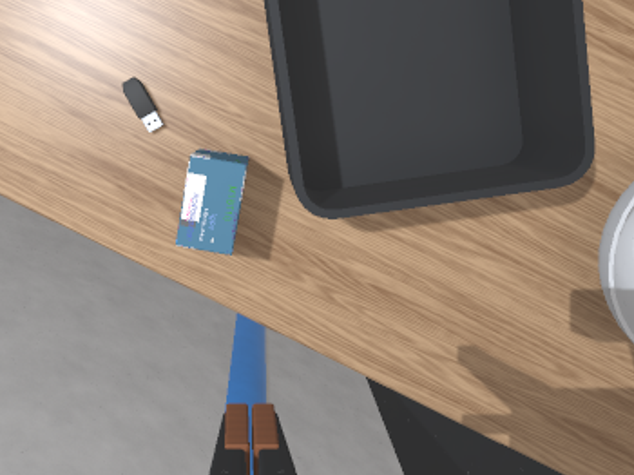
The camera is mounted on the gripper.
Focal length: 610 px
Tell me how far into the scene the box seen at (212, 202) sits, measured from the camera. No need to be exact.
39 centimeters
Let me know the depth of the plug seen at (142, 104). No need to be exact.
42 centimeters
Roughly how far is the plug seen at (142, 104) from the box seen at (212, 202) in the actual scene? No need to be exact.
10 centimeters
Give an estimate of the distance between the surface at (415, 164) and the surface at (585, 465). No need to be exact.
27 centimeters
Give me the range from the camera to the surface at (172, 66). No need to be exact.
43 centimeters
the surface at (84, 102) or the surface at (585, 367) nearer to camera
The surface at (84, 102)
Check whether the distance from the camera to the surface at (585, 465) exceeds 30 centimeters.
Yes
